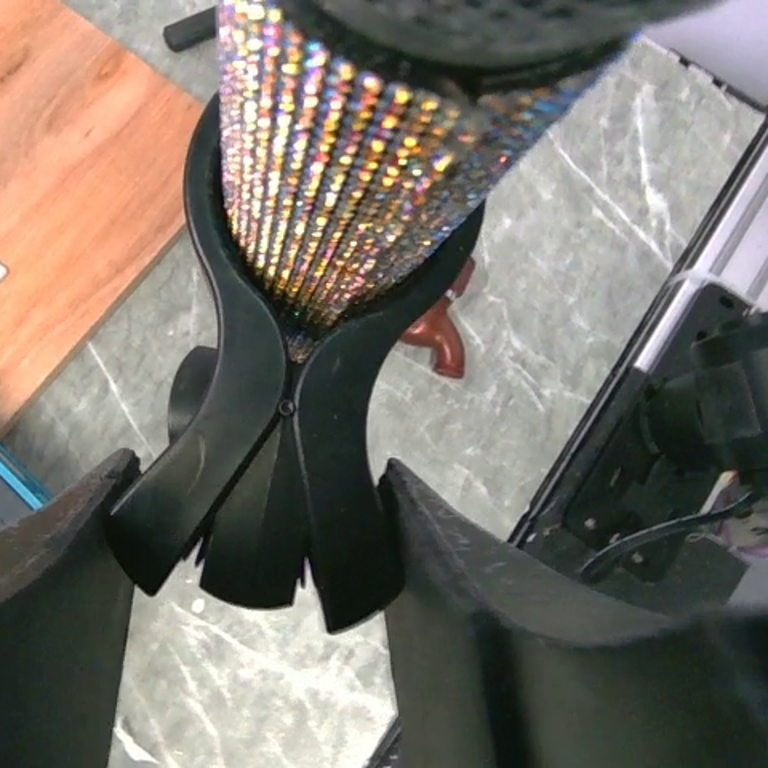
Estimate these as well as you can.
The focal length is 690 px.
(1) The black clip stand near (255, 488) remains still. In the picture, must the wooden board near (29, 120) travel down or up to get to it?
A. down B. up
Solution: A
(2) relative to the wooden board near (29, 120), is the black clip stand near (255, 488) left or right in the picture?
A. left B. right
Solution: B
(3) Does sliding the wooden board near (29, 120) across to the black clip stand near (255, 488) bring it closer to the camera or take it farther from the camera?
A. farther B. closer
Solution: B
